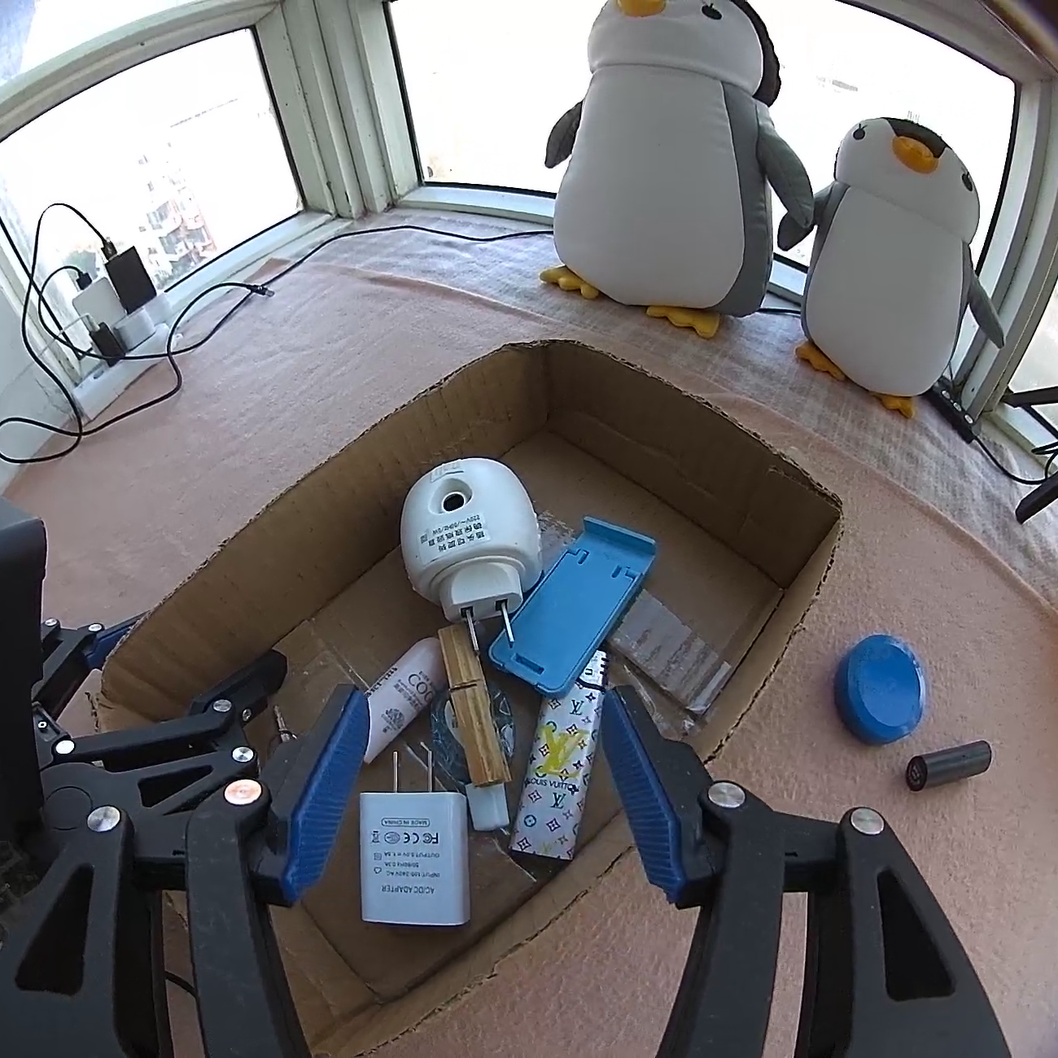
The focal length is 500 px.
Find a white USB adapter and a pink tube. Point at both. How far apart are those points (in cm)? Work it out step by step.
White USB adapter: pixel (413, 855), depth ≈ 14.1 cm
Pink tube: pixel (404, 692), depth ≈ 17.9 cm
Gap across the image ≈ 4.7 cm
Depth gap = 17.9 - 14.1 = 3.8 cm
Distance = √(gap across the image² + depth gap²) = √(4.7² + 3.8²) = 6.0 cm
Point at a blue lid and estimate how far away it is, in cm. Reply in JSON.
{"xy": [880, 688], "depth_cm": 16.2}
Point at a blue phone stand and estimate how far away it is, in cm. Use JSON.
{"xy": [575, 607], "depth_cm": 19.6}
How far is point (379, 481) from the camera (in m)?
0.214
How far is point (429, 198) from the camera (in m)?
0.502
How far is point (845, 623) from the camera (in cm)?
19.3
